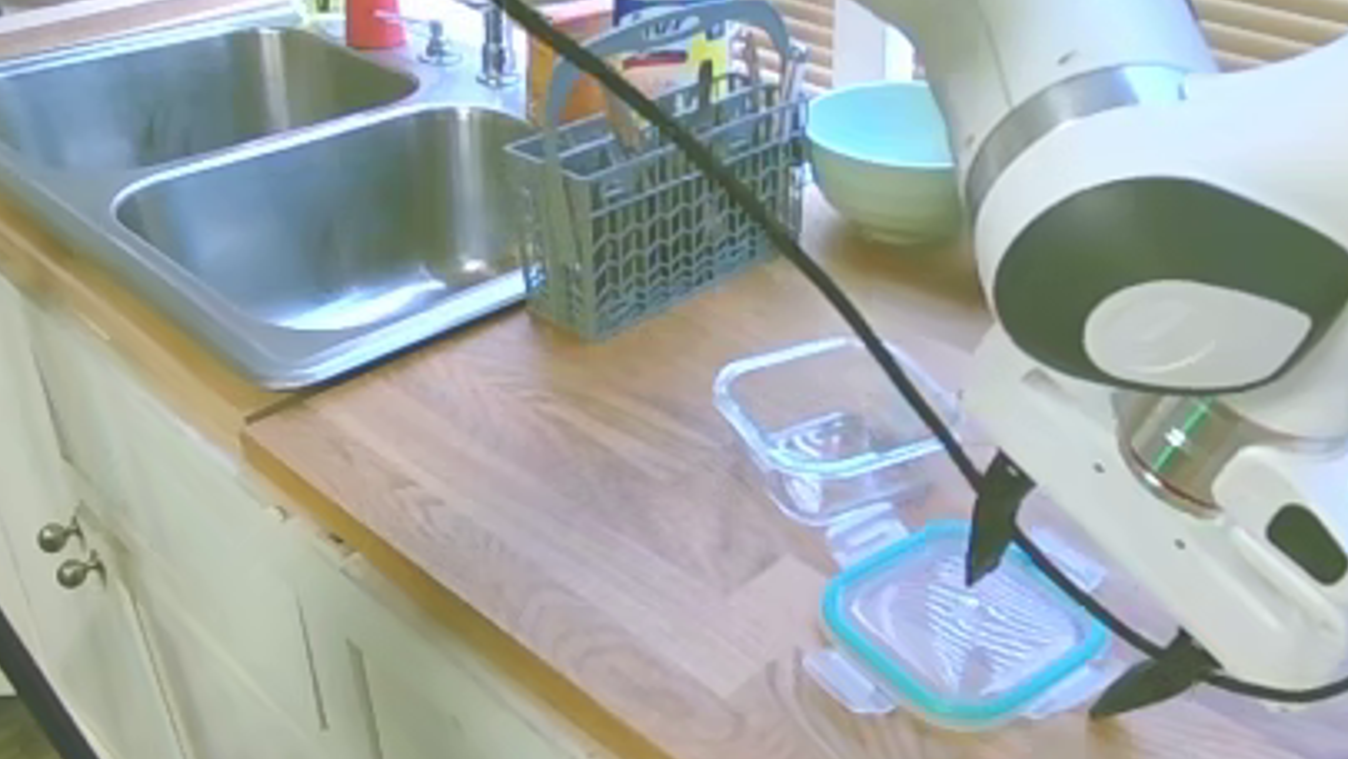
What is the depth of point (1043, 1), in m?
0.424
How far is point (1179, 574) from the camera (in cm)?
52.3
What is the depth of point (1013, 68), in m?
0.413
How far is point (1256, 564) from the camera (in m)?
0.496
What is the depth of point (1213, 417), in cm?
45.3
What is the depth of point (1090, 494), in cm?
54.5
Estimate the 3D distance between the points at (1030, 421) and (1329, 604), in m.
0.142
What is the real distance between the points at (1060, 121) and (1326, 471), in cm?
17.1
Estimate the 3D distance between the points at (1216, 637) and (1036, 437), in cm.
10.8
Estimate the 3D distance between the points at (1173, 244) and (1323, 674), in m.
0.213
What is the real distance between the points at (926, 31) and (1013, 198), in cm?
9.5
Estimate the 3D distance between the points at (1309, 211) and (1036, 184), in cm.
7.8
